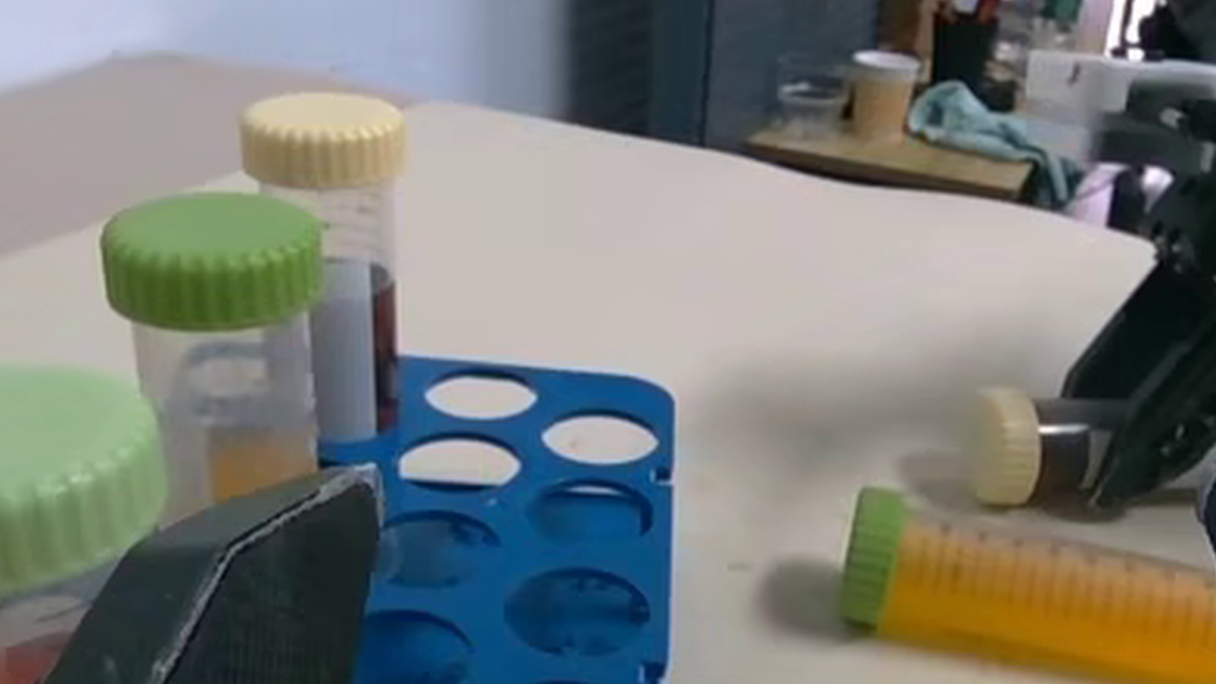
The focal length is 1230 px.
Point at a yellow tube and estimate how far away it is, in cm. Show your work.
Position in the image: (937, 582)
Endpoints: (1036, 668), (1067, 541)
Apparent size = √((1067 - 1036)² + (668 - 541)²) = 131 px
True size ≈ 3.2 cm
Depth = focal length · true size / apparent size = 1230 · 3.2 / 131 = 30.0 cm
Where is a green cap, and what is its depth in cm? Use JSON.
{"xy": [4, 477], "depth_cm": 13.9}
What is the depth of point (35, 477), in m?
0.141
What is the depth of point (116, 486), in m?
0.148
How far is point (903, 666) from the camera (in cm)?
28.9
